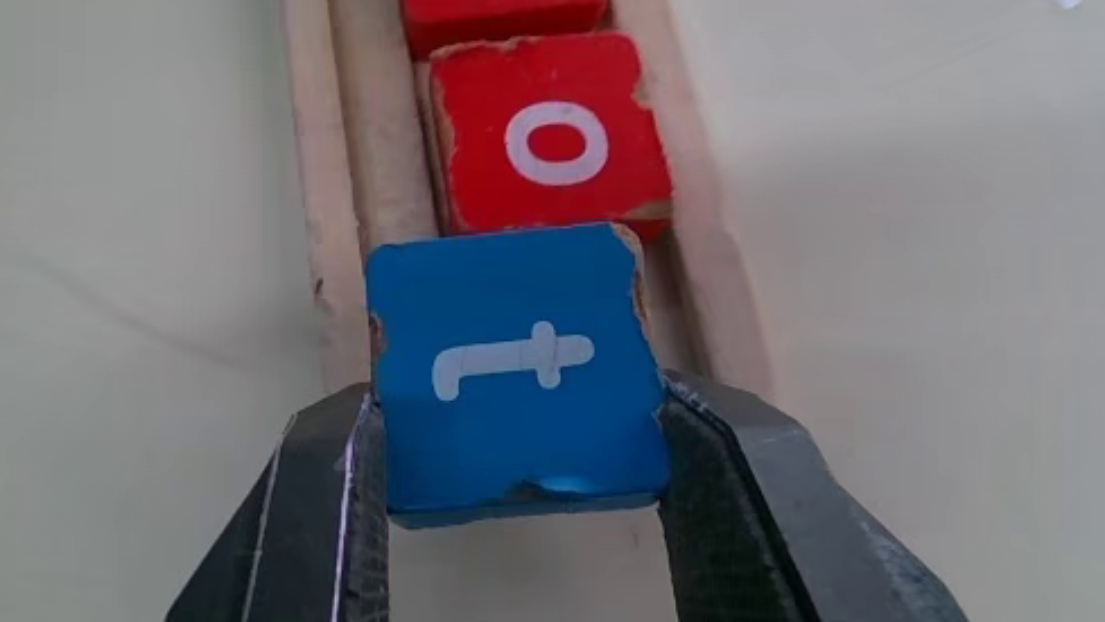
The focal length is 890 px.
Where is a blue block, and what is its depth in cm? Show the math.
Pixel: (518, 376)
Edges: (375, 387), (654, 361)
Span in pixels = √((654 − 375)² + (387 − 361)²) = 280 px
Actual span ≈ 3.1 cm
Distance from the camera = focal length × actual span ÷ span in pixels = 890 × 3.1 ÷ 280 = 9.9 cm
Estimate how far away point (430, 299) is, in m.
0.10
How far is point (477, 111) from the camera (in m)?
0.13
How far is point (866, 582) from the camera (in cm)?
6.3
